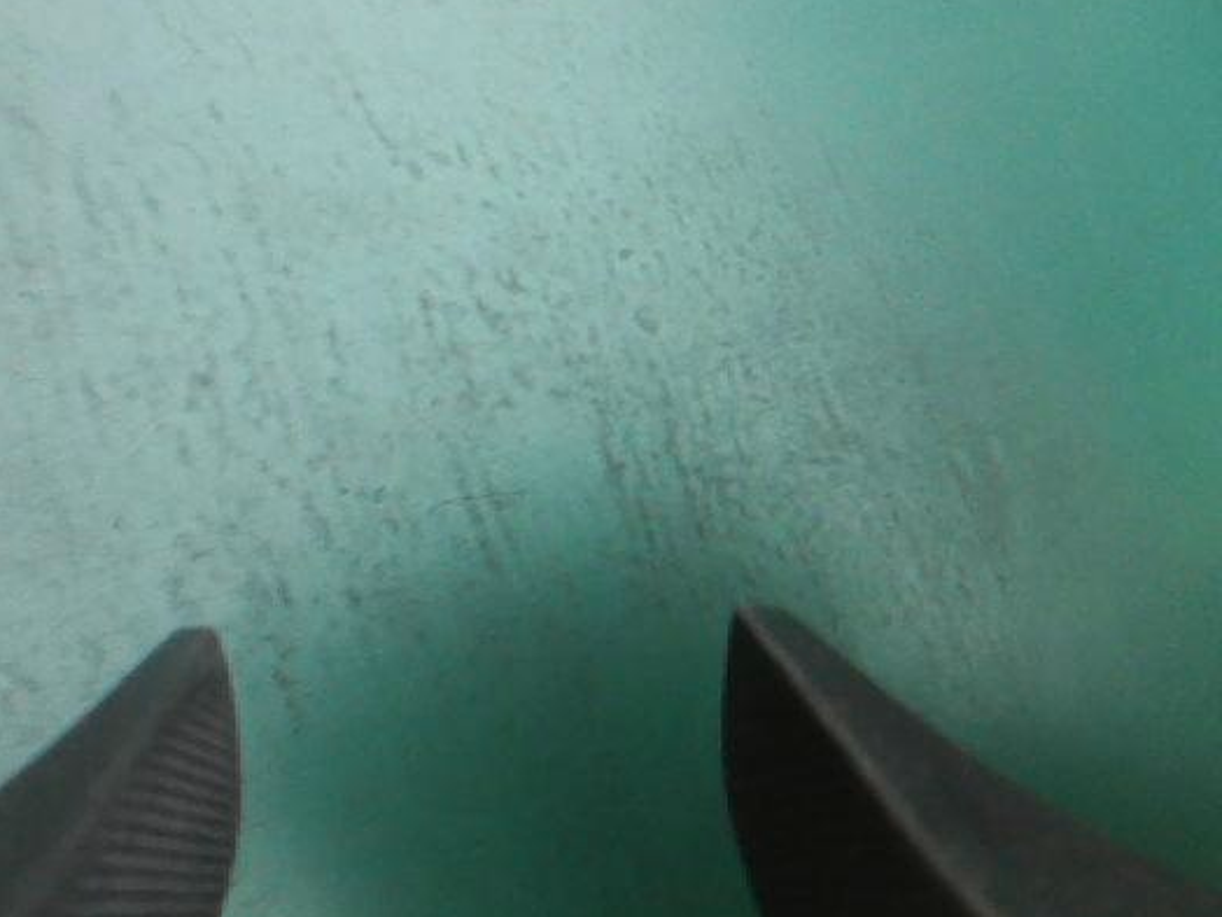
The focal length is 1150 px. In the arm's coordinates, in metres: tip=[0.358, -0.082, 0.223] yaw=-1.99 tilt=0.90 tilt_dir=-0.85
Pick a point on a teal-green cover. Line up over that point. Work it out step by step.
Teal-green cover: at (432, 248)
Spot straight below the gripper: (138, 830)
Error right in the image ≈ 0.073 m
Error up in the image ≈ 0.165 m
Image right, in the arm's axes = (cos(yaw), sin(yaw)) = (cos(-1.99), sin(-1.99)) = (-0.407, -0.913)
Image up, in the arm's axes = (-sin(yaw), cos(yaw)) = (0.913, -0.407)
Move = error right × image right + error up × image up = 0.073 × (-0.407, -0.913) + 0.165 × (0.913, -0.407) = (0.121, -0.134) m
Goal = tip + move = (0.358, -0.082) + (0.121, -0.134) = (0.479, -0.216) m
Distance to move = √(0.121² + (-0.134)²) = 0.181 m
Lined up to begin with (within 0.02 m)? 0.181 ≥ 0.02, so no
